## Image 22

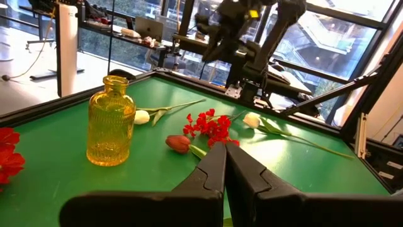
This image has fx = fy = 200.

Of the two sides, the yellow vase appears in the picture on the left.
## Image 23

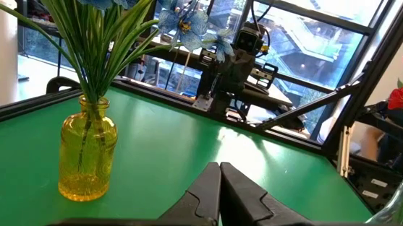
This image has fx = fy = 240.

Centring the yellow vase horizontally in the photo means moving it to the right.
